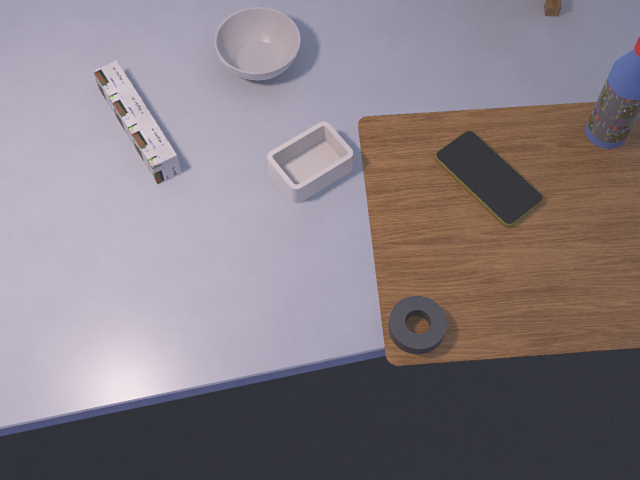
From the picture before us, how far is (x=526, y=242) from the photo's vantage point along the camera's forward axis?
1169 mm

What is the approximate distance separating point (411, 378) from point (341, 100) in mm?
970

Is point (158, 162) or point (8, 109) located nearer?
point (158, 162)

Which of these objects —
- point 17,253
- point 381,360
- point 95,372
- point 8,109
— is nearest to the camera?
point 95,372

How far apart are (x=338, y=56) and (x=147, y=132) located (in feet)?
1.020

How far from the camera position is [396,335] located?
108.7 cm

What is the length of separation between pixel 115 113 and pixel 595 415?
1.335 m

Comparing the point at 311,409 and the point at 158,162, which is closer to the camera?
the point at 158,162

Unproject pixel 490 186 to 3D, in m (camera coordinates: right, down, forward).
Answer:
(0.229, -0.072, 1.200)

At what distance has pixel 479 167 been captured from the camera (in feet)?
3.984

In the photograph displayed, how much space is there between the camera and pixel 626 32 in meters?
1.340

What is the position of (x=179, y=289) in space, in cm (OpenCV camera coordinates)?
(-17.9, 6.3, 113.7)

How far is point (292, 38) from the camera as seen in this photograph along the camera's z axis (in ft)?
4.254

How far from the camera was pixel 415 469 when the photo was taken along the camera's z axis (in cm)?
197.6

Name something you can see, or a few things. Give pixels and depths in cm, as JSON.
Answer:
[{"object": "cube", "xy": [552, 8], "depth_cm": 133.9}, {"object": "box", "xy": [137, 122], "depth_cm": 120.5}]

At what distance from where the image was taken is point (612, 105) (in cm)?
116.5

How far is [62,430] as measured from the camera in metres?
2.015

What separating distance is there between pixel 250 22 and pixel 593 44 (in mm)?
509
